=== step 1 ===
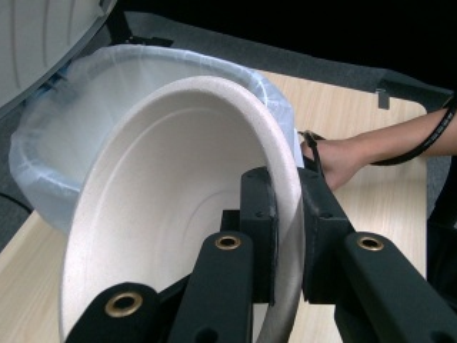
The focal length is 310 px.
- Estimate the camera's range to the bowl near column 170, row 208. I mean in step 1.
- Approx. 19.6 cm.
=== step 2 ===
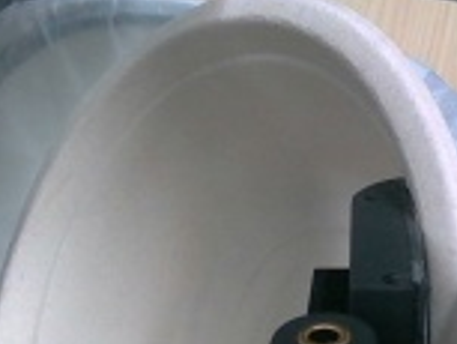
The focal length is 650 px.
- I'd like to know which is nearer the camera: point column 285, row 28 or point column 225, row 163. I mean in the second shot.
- Point column 285, row 28.
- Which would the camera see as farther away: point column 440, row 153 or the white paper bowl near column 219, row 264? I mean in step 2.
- The white paper bowl near column 219, row 264.
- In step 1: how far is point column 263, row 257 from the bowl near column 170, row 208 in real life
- Approx. 12.6 cm.
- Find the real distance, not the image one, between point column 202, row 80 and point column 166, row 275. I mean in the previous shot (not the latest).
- Approx. 11.8 cm.
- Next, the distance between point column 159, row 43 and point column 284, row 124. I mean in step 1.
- Approx. 164.4 cm.
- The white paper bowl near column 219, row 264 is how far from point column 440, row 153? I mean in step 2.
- Approx. 11.7 cm.
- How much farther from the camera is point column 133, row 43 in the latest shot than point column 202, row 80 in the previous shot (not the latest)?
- 17.0 cm.
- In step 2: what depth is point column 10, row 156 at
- Approx. 31.3 cm.
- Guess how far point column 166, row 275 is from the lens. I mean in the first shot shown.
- Approx. 19.1 cm.
